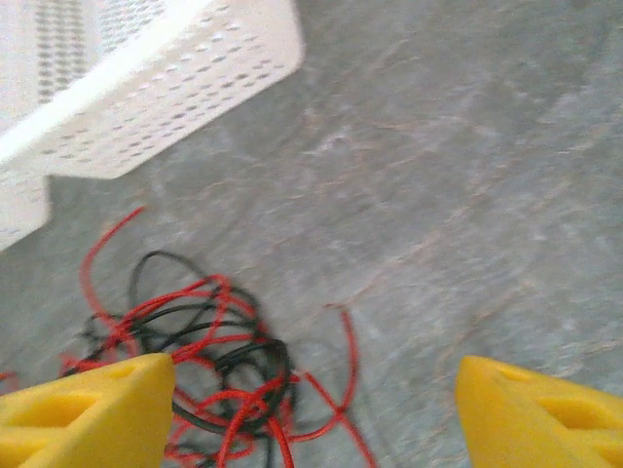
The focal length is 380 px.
Say how much deeper the surface at column 17, row 272 sits than the surface at column 461, row 277. Roughly is fine.
0.15 meters.
Find the distance between the surface at column 155, row 213 and the camera. Roughly is fine.
0.29 meters.
Depth reading at the surface at column 334, row 174? Roughly is fine.
0.24 meters.
The surface at column 369, row 108 and the surface at column 412, row 440: which one is nearer to the camera?
The surface at column 412, row 440.
Along the viewing direction, how far away is the surface at column 282, row 419? Roughly is fine.
0.21 meters.
Measure the surface at column 412, row 440 to the surface at column 369, row 108, straight line. Roughly is fine.
0.19 meters.
